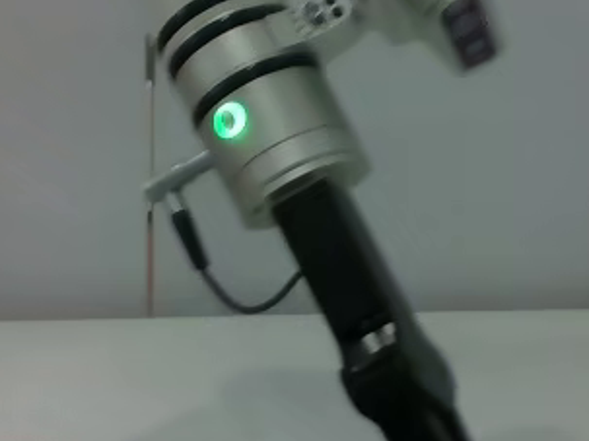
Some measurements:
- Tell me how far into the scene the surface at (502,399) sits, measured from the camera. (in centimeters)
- About 68.3 centimeters.
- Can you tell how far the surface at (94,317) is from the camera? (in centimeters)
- About 76.5 centimeters.
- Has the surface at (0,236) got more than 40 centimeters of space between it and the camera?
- Yes.
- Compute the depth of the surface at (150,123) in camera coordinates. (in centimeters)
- About 73.0 centimeters.
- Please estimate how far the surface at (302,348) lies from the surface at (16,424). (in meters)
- About 0.193 meters.
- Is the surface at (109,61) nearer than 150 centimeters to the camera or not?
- Yes.
